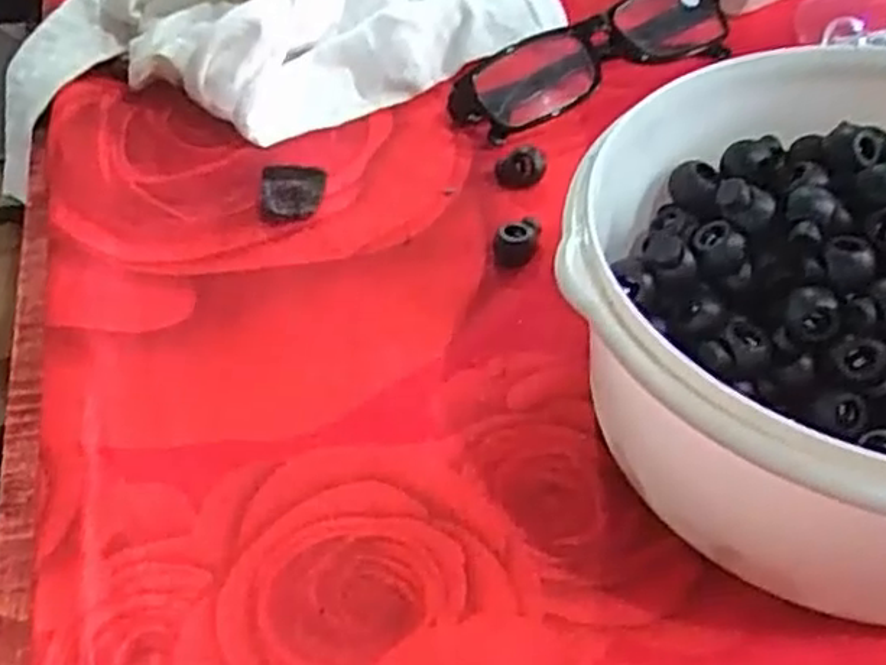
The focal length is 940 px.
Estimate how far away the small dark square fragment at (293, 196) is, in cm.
36.1
